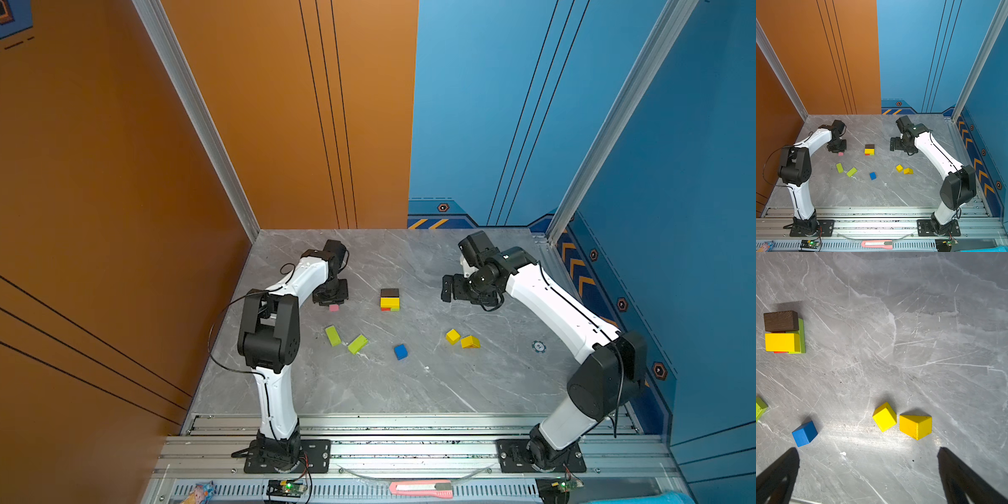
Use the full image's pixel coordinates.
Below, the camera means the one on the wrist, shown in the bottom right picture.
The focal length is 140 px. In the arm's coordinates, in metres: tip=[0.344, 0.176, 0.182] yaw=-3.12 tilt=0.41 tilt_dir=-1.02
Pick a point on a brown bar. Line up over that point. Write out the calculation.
Brown bar: pixel (781, 320)
Where the gripper would land: (886, 392)
Error right in the image: about -0.180 m
Error up in the image: about 0.120 m
Image right, in the arm's axes = (cos(yaw), sin(yaw)) = (cos(-3.12), sin(-3.12)) = (-1.000, -0.022)
Image up, in the arm's axes = (-sin(yaw), cos(yaw)) = (0.022, -1.000)
Move = error right * image right + error up * image up = -0.180 * (-1.000, -0.022) + 0.120 * (0.022, -1.000) = (0.183, -0.116) m
Target = tip + move = (0.344, 0.176) + (0.183, -0.116) = (0.527, 0.060) m
Distance to move = sqrt(0.183^2 + (-0.116)^2) = 0.217 m
Already lined up (within 0.02 m)? 0.217 >= 0.02, so no
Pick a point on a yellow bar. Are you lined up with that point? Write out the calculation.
Yellow bar: pixel (782, 341)
Where the gripper would land: (886, 392)
Error right in the image: about -0.181 m
Error up in the image: about 0.086 m
Image right, in the arm's axes = (cos(yaw), sin(yaw)) = (cos(-3.12), sin(-3.12)) = (-1.000, -0.022)
Image up, in the arm's axes = (-sin(yaw), cos(yaw)) = (0.022, -1.000)
Move = error right * image right + error up * image up = -0.181 * (-1.000, -0.022) + 0.086 * (0.022, -1.000) = (0.183, -0.082) m
Target = tip + move = (0.344, 0.176) + (0.183, -0.082) = (0.527, 0.094) m
Distance to move = sqrt(0.183^2 + (-0.082)^2) = 0.201 m
Lined up (within 0.02 m)? 0.201 >= 0.02, so no
